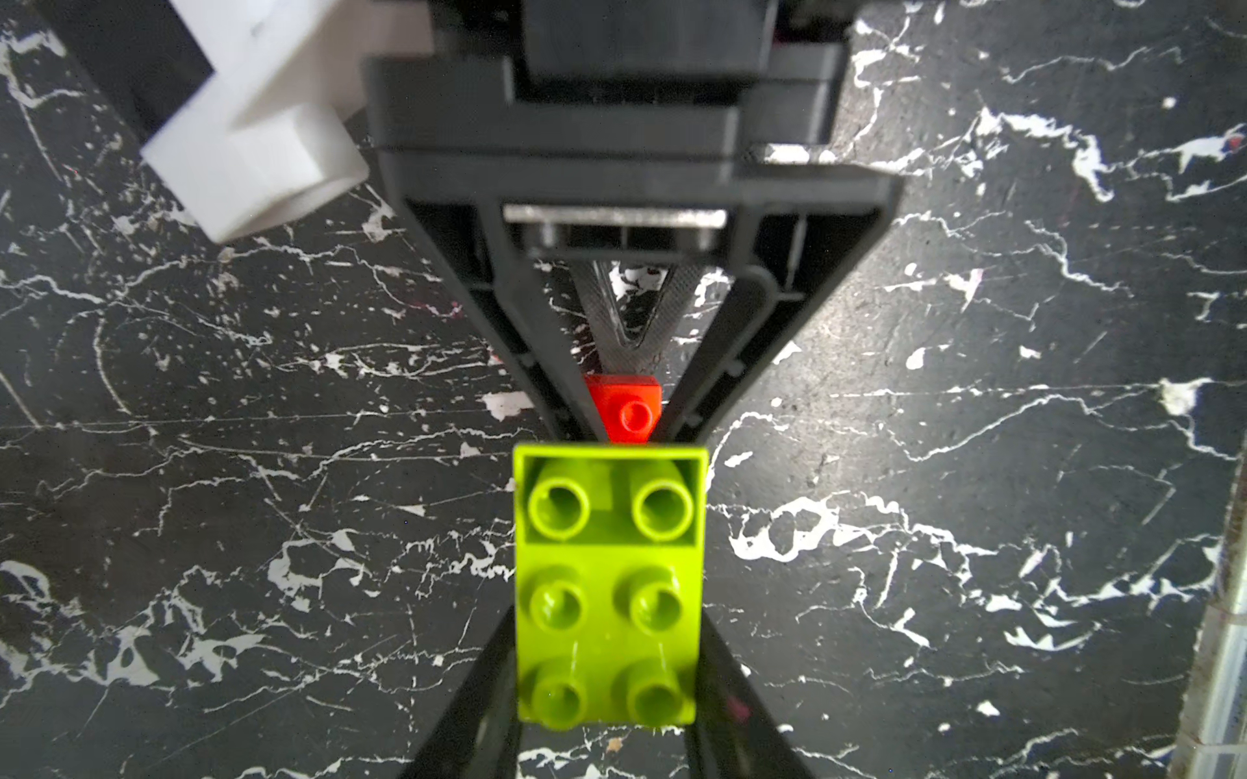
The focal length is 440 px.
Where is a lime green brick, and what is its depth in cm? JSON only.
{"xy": [608, 504], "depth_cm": 8.3}
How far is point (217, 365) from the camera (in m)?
0.165
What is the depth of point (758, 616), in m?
0.184
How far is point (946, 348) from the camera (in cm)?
16.3
